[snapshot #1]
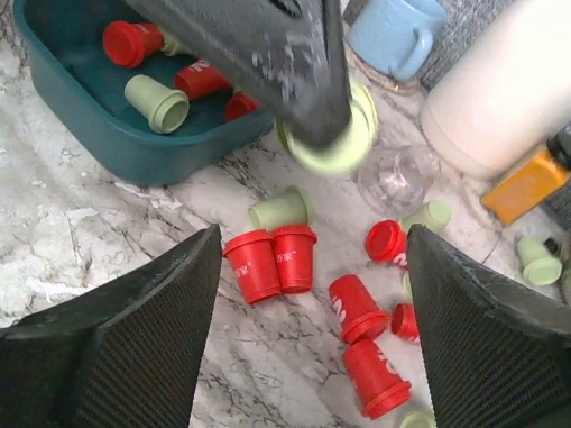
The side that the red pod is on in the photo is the right.
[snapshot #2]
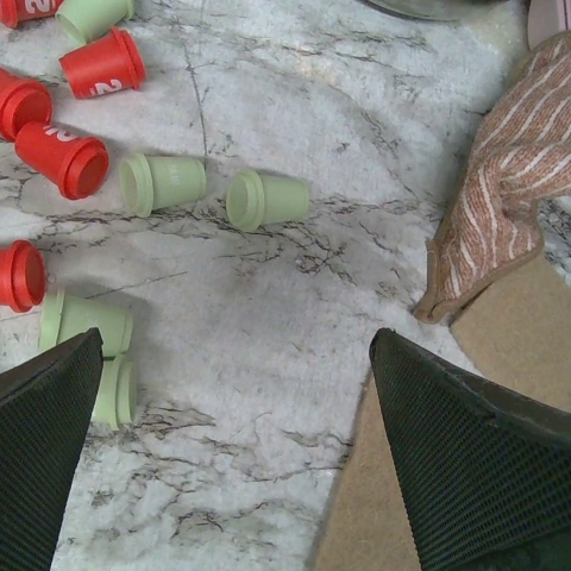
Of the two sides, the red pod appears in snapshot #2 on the left.
